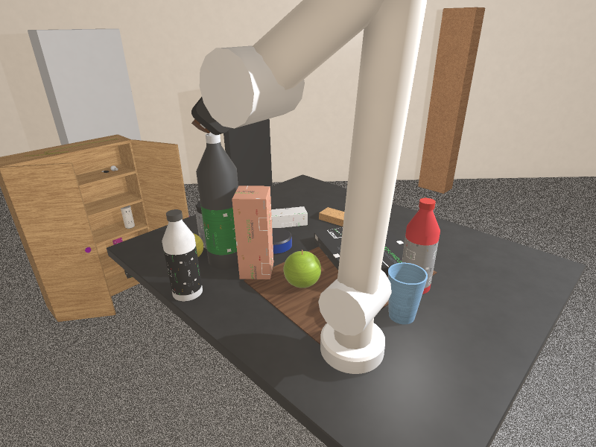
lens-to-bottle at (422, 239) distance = 762 mm
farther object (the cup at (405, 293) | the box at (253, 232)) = the box
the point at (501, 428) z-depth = 1509 mm
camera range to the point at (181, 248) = 758 mm
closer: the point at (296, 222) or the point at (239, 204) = the point at (239, 204)
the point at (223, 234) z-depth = 876 mm
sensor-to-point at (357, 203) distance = 519 mm
